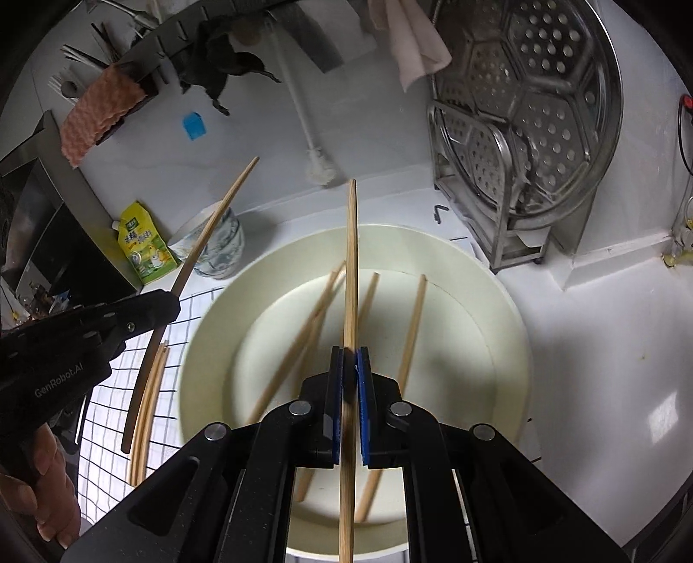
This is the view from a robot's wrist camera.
[request] Give me the range from the camera to pixel x=466, y=176.
A: 301 mm
B: 215 mm
C: 422 mm
[reply] A: 301 mm
[request] Pixel x=243, y=202 and pixel x=472, y=195: which of them is farther from the lens?
A: pixel x=243, y=202
B: pixel x=472, y=195
[reply] A: pixel x=243, y=202
[request] How far off is pixel x=305, y=504 from whoever took this picture?
A: 103 mm
B: 162 mm
[reply] B: 162 mm
[request] Which is closer to where the photo was taken from, pixel x=460, y=423 or pixel x=410, y=153?
A: pixel x=410, y=153
B: pixel x=460, y=423
[reply] B: pixel x=460, y=423
